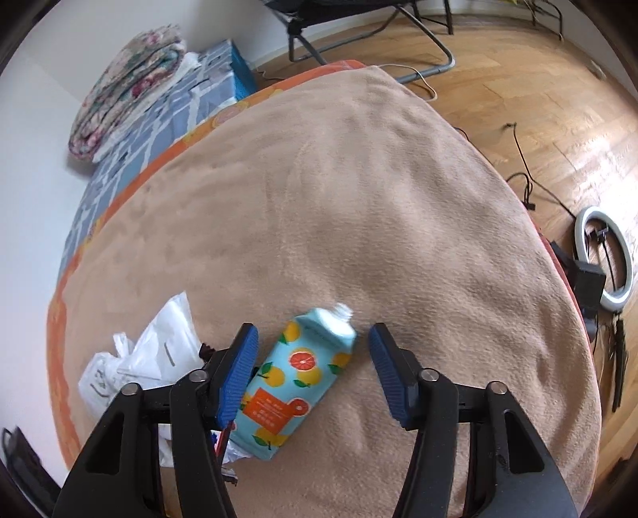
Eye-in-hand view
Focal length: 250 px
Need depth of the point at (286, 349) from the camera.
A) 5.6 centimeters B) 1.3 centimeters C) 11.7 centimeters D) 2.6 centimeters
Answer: C
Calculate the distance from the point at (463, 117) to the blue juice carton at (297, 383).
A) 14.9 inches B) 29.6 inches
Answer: B
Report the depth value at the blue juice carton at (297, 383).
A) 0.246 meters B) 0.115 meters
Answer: B
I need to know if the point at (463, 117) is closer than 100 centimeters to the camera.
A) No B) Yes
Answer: B
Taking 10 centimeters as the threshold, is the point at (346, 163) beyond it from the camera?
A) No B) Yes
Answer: B
